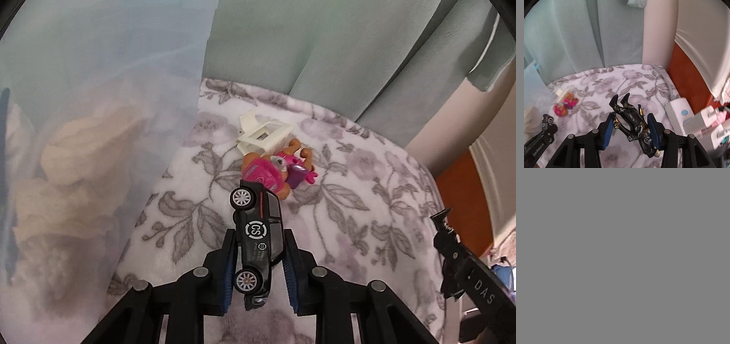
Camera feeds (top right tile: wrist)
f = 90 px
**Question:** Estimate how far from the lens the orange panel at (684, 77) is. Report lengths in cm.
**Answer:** ~17.7 cm

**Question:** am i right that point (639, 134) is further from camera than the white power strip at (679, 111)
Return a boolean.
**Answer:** False

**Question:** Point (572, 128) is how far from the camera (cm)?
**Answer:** ~16.1 cm

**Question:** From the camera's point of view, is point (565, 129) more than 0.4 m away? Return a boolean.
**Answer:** False

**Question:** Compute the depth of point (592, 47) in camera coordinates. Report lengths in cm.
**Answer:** ~21.5 cm

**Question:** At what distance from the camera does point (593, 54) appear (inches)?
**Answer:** ~9.3 in

